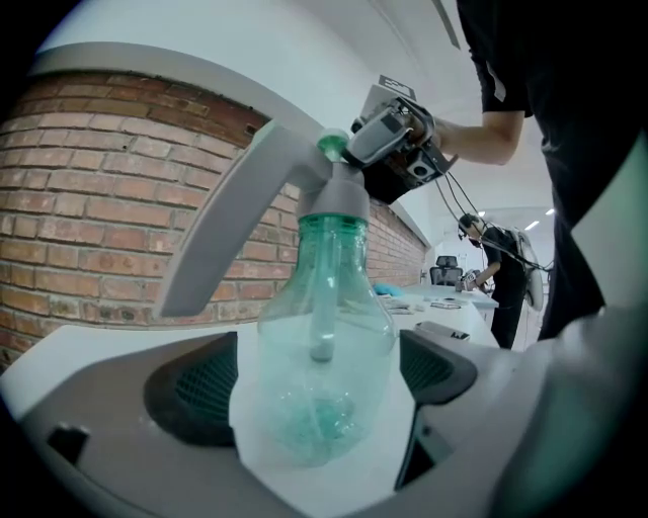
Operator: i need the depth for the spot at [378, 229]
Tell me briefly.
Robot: Approximately 1055 mm.
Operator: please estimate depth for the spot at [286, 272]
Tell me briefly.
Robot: I'd say 519 mm.
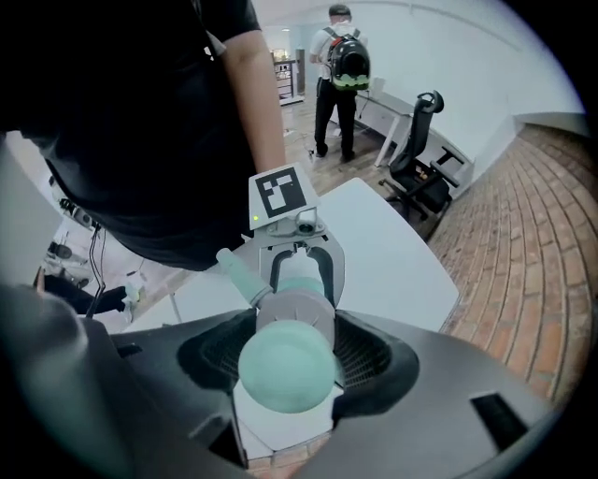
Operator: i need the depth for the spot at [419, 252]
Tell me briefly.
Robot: Approximately 386 mm.
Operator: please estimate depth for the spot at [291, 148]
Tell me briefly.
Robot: I'd say 1853 mm.
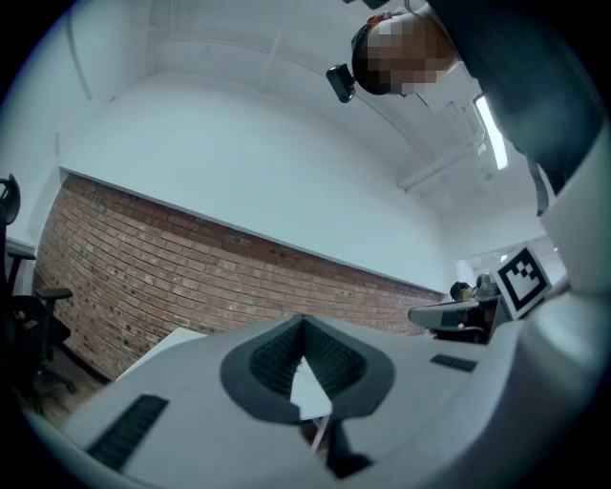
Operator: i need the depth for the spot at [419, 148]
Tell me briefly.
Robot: Approximately 1492 mm.
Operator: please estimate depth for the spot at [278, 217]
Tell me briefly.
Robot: I'd say 909 mm.
